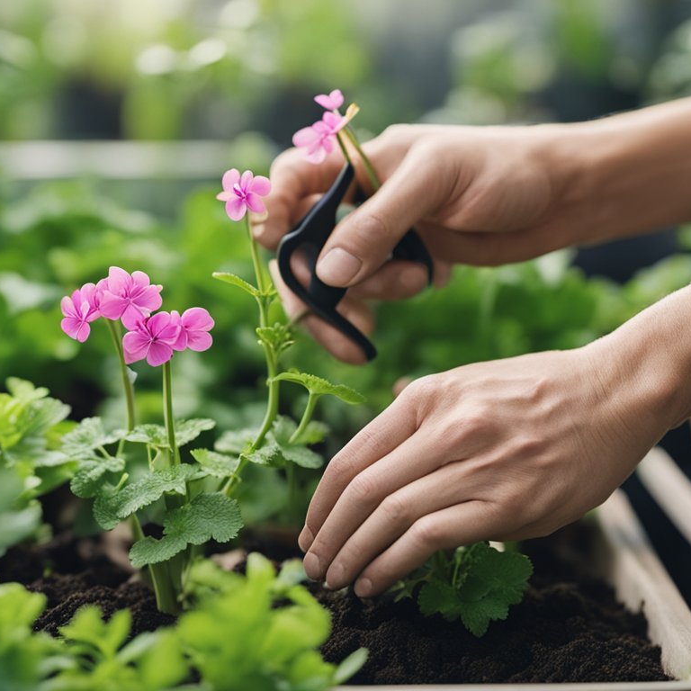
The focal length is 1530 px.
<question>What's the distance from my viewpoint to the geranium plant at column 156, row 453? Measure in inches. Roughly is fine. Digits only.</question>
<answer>29</answer>
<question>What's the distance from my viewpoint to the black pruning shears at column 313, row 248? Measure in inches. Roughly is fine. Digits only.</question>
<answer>31</answer>
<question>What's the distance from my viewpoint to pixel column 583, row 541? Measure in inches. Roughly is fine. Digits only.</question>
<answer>34</answer>
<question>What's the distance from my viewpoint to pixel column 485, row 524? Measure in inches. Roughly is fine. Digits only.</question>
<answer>26</answer>
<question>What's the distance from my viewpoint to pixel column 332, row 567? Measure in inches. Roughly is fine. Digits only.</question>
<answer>27</answer>
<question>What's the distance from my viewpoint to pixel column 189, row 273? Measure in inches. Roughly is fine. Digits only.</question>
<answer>38</answer>
